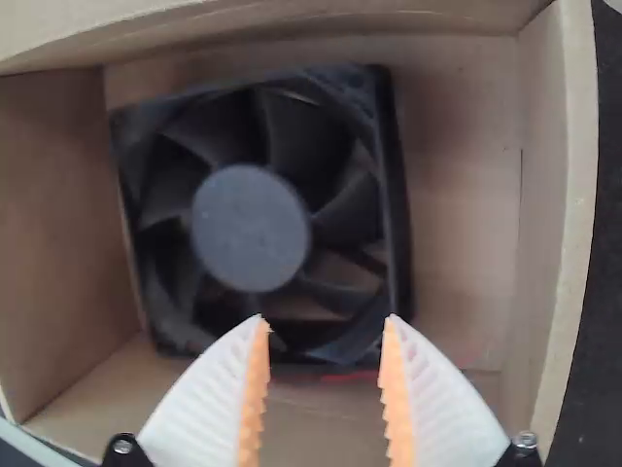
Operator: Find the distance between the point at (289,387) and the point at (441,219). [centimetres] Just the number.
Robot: 8.6
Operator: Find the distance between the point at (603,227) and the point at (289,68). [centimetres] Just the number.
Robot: 12.4
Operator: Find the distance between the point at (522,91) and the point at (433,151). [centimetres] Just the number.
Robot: 3.8
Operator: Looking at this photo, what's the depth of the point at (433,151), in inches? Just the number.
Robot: 6.8
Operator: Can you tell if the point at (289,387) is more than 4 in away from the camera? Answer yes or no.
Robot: yes
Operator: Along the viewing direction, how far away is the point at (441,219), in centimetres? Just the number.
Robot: 18.0
